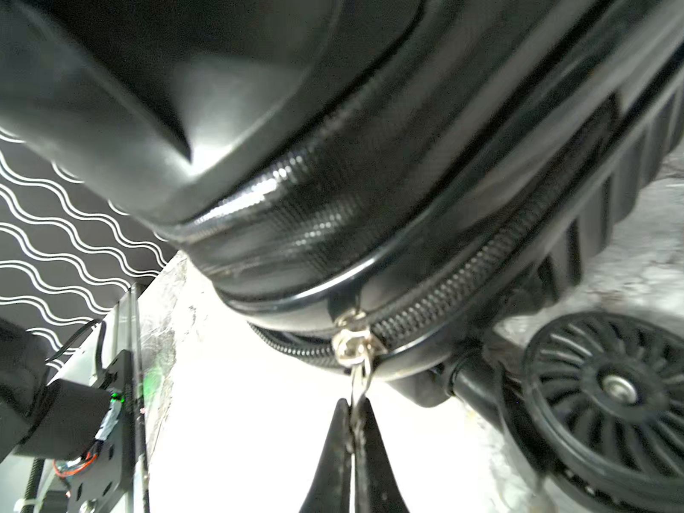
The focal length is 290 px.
estimated 3D distance, the spoked wheel at (624, 400) to the zipper at (469, 275) = 6.7cm.
sensor-to-zipper at (469, 275) distance = 7.7cm.
3D dist the point at (323, 233) to the point at (224, 350) = 27.4cm.
Distance (the point at (448, 122), the point at (68, 301)) = 68.7cm.
distance to the point at (68, 301) minus distance to the point at (323, 233) = 46.1cm.
real distance the point at (124, 137) to the point at (144, 160) = 0.5cm.
